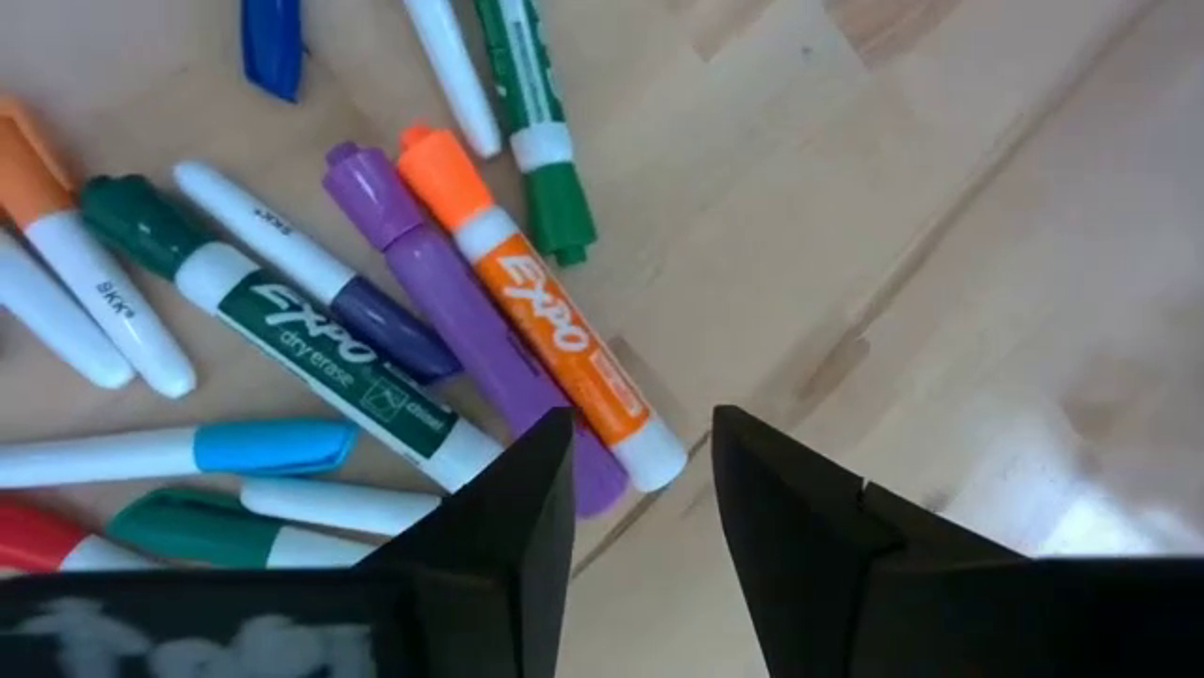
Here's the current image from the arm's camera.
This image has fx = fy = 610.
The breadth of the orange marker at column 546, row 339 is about 1.7 cm.
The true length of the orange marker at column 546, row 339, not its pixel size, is 12.2 cm.
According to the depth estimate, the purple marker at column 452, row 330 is 16.4 cm from the camera.
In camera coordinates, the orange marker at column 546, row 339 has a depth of 16.8 cm.
